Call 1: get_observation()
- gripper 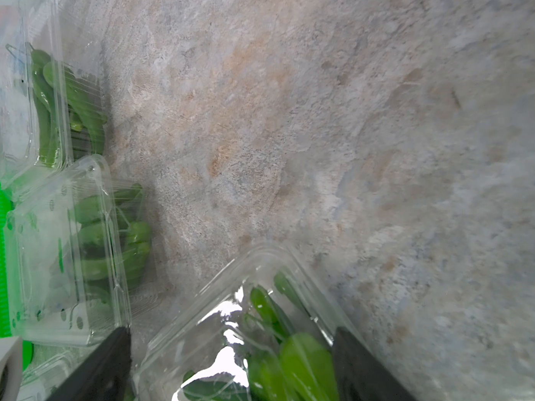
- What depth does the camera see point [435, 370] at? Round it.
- Roughly 6 inches.
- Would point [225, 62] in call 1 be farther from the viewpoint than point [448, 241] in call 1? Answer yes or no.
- yes
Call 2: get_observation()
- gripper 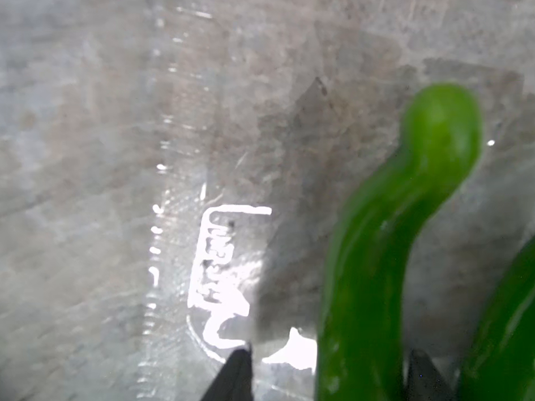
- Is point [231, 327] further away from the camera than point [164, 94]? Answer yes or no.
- yes
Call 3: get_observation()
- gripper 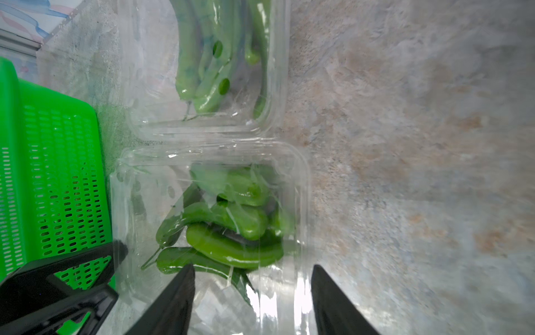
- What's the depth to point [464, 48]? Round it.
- 4 inches, roughly.
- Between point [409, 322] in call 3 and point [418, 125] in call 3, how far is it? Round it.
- ~5 inches
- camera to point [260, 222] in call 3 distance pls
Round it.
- Estimated at 5 inches.
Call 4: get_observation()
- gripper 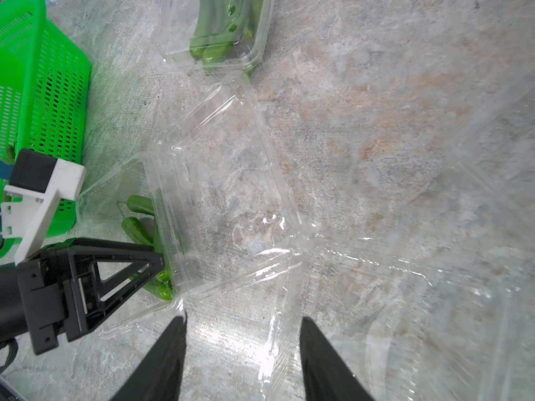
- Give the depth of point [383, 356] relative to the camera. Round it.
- 8 inches.
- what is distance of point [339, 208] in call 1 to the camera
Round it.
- Estimated at 6 inches.
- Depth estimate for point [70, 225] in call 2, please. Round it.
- Roughly 4 inches from the viewpoint.
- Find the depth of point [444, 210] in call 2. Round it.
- I'd say 3 inches.
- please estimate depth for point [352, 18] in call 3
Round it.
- Close to 5 inches.
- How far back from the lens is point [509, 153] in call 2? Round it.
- I'd estimate 3 inches.
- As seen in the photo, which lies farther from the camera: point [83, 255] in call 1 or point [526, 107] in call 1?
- I think point [83, 255] in call 1.
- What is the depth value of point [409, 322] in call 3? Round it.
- 5 inches or so.
